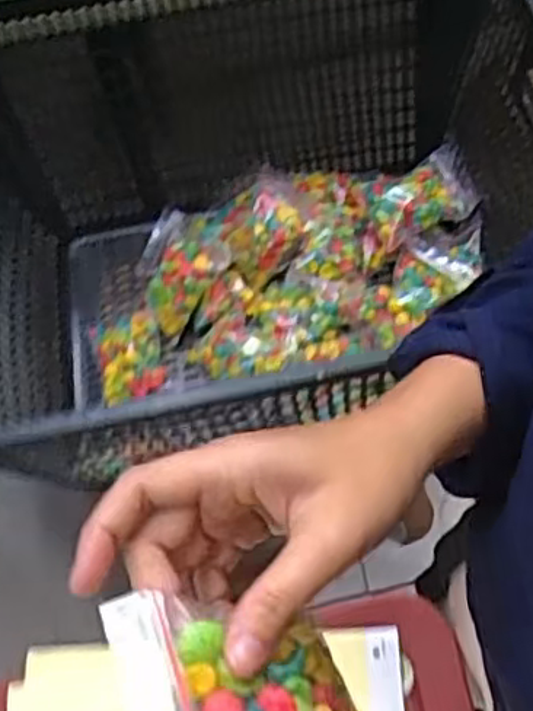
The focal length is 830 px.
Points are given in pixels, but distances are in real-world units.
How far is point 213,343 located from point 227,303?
0.05 m

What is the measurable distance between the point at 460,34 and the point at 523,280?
21.59 inches

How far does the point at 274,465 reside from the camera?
29.3 centimetres

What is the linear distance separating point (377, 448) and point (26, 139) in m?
0.70

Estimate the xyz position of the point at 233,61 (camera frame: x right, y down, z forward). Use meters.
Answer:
(-0.035, -0.306, 0.840)

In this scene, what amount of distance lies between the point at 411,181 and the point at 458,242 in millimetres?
85

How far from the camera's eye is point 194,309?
912mm

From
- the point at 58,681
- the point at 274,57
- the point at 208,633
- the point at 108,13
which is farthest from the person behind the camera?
the point at 274,57

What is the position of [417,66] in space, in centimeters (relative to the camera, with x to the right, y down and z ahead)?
(16.5, -31.6, 86.9)

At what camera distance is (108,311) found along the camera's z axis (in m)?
0.98

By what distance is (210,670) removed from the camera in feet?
0.91

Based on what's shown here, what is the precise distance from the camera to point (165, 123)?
2.966 feet

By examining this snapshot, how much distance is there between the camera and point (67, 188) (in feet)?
3.09

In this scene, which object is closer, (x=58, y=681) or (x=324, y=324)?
(x=58, y=681)

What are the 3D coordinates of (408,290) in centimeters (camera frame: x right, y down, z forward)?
(14.7, -6.8, 84.6)

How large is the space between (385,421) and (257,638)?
0.293ft

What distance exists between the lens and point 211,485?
295 mm

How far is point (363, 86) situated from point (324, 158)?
11.3cm

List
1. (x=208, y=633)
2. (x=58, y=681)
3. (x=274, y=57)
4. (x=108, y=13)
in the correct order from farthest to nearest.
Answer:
1. (x=274, y=57)
2. (x=108, y=13)
3. (x=58, y=681)
4. (x=208, y=633)

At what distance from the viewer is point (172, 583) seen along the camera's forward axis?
29.3 centimetres

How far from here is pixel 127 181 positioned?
37.69 inches

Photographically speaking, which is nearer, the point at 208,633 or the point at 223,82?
the point at 208,633

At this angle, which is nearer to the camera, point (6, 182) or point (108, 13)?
point (108, 13)
